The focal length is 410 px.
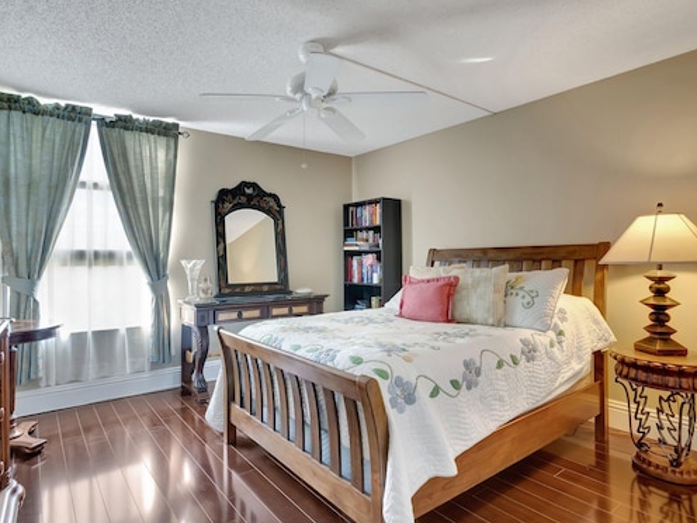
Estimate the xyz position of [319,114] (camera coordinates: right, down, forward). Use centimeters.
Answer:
(-19, -91, 255)

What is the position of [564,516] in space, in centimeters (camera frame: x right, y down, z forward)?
(102, 121, 205)

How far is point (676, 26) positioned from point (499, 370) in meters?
2.17

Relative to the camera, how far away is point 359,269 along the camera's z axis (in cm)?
491

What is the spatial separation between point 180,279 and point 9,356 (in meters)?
1.96

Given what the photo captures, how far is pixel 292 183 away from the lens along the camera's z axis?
471 cm

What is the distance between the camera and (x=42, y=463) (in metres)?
2.36

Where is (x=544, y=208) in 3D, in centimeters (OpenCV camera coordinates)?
(158, -43, 349)

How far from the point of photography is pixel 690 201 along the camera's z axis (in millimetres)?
2792

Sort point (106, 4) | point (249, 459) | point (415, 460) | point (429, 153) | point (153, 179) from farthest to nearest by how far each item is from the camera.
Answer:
point (429, 153), point (153, 179), point (249, 459), point (106, 4), point (415, 460)

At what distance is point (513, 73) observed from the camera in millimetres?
2972

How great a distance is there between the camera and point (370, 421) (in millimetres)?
1606

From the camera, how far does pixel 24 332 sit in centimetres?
224

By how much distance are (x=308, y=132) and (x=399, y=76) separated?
1.47 m

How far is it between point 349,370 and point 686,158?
262 centimetres

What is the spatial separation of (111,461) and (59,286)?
1.65m

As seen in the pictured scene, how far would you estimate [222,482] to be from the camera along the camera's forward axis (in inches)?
87.5

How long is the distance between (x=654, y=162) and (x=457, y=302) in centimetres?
160

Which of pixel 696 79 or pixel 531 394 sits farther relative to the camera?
pixel 696 79

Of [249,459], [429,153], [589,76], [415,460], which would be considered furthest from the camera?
[429,153]

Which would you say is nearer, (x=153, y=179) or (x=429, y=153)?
(x=153, y=179)

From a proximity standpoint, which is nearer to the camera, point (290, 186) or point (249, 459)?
point (249, 459)

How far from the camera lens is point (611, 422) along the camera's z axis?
3151 millimetres
